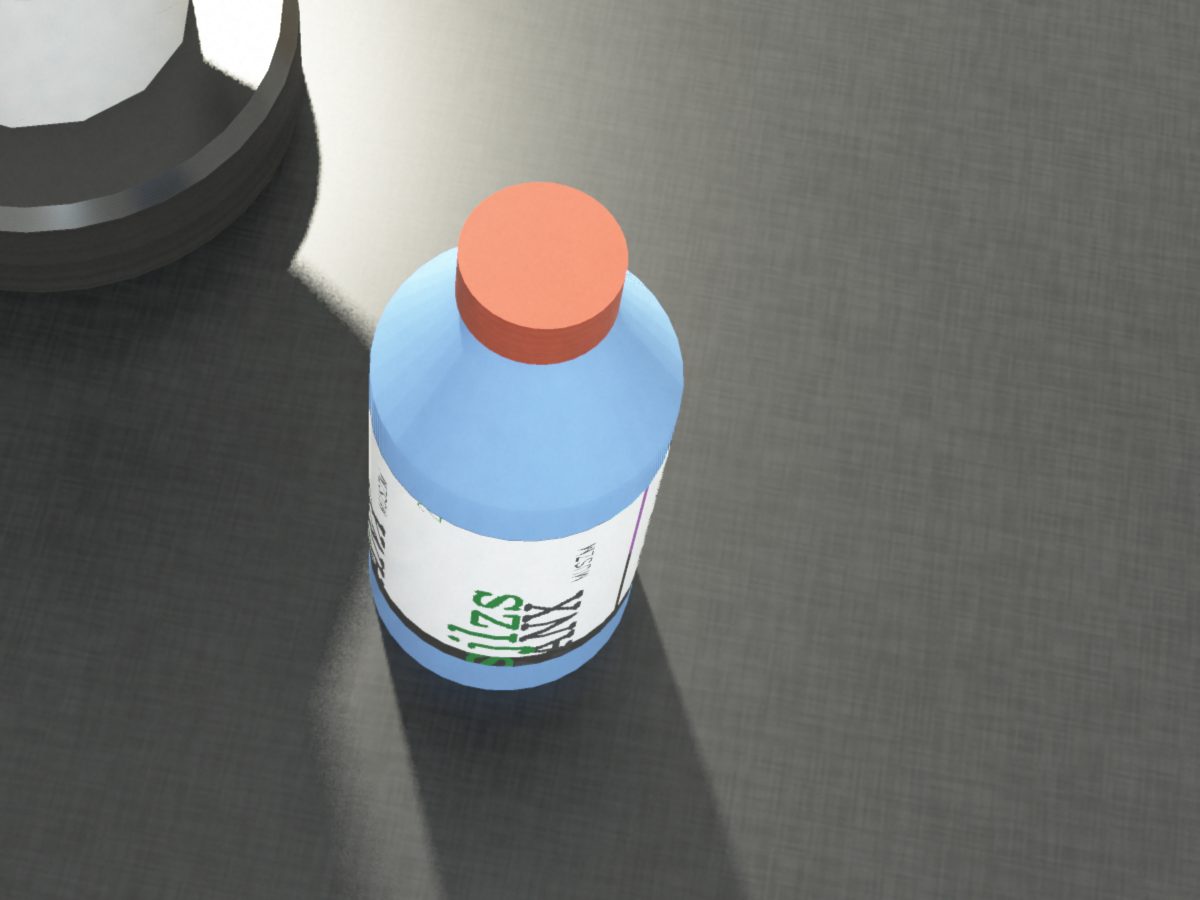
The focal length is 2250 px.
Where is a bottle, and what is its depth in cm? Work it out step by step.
Position in the image: (517, 441)
Endpoints: (369, 436), (671, 436)
Apparent size = 671 - 369 = 302 px
Actual size ≈ 5.9 cm
Distance = focal length * actual size / apparent size = 2250 * 5.9 / 302 = 44.0 cm
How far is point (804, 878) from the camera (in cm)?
49.1
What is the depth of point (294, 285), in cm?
54.5
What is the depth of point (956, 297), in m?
0.561
